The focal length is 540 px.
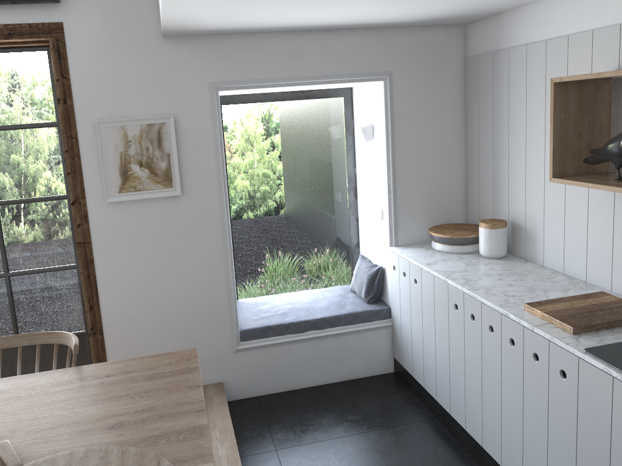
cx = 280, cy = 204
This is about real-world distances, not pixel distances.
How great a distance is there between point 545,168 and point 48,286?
2.93 metres

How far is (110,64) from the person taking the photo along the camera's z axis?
303 centimetres

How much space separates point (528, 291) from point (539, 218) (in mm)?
545

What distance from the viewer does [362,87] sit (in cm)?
375

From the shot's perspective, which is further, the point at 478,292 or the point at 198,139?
the point at 198,139

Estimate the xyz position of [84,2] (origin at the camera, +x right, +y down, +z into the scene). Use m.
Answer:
(-1.08, -1.11, 2.95)

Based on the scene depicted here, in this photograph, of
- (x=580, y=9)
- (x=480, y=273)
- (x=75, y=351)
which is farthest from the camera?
(x=480, y=273)

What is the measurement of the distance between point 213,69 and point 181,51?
0.67 ft

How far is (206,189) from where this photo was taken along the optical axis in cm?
324

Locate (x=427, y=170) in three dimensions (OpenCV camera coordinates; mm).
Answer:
(972, -224, 3532)

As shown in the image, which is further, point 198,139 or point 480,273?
point 198,139

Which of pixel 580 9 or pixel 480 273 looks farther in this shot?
pixel 480 273

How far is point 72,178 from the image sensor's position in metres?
3.07

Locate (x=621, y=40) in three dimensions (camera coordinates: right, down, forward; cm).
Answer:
(145, -70, 229)

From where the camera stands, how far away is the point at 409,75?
11.2 feet

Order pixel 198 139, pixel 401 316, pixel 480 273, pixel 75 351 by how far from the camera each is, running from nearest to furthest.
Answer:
pixel 75 351 < pixel 480 273 < pixel 198 139 < pixel 401 316

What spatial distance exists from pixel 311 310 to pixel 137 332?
115 centimetres

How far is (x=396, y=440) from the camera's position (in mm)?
2943

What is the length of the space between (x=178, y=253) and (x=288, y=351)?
98cm

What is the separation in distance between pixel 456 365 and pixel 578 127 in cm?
133

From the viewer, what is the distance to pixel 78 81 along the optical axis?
3.00 meters

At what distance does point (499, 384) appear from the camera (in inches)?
96.2

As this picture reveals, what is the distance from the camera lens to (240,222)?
3928 millimetres
